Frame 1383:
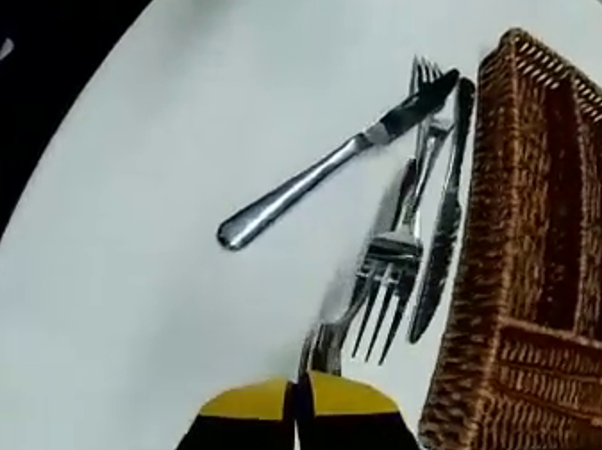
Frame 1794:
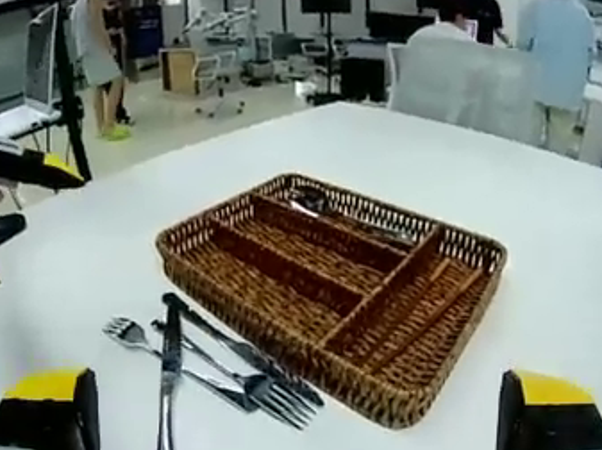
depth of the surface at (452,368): 29.4 centimeters
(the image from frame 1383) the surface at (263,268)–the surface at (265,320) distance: 3.2 centimeters
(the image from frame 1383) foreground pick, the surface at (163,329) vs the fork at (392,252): The surface at (163,329)
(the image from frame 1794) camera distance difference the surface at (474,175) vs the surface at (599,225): 18.1 centimeters
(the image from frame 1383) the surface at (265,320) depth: 22.3 centimeters
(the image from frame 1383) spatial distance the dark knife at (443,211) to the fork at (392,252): 5.7 centimeters
